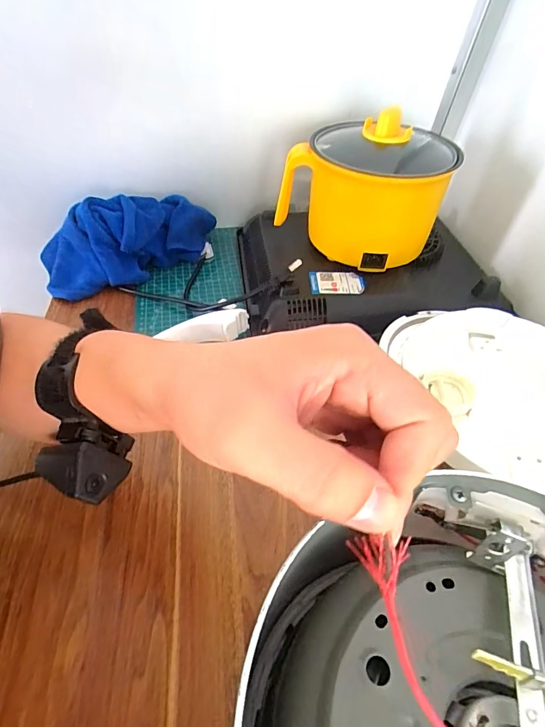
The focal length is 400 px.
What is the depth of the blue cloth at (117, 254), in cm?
55.9
